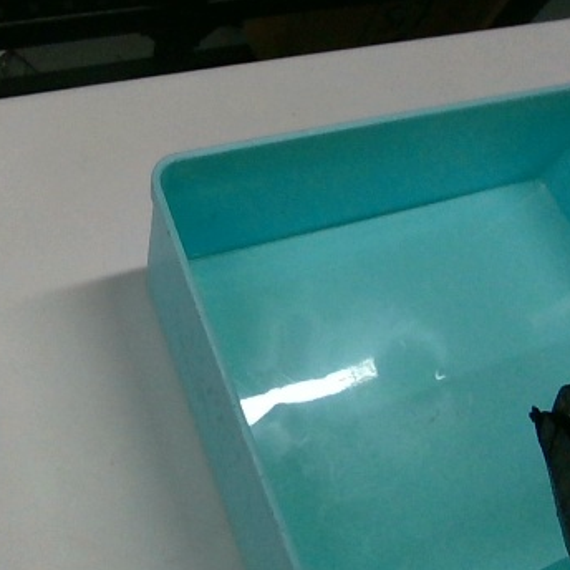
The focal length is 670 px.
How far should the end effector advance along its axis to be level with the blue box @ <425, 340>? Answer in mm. 243 millimeters ahead.
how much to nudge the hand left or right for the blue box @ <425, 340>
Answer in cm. About 12.0 centimeters to the right.
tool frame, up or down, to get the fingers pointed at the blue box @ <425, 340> It's down in the gripper's frame.
